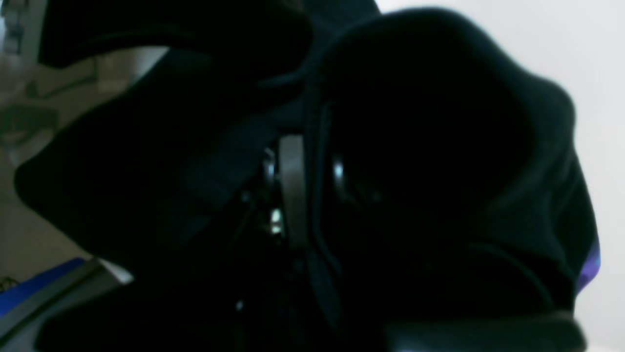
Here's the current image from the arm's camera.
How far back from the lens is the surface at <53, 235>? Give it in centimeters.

86.2 centimeters

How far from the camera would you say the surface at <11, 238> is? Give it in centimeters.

85.0 centimeters

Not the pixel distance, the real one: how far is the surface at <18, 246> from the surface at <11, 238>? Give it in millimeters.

33 millimeters

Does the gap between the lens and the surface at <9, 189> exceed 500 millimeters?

yes

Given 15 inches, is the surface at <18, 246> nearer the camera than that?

no

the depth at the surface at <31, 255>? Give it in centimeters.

86.5 centimeters

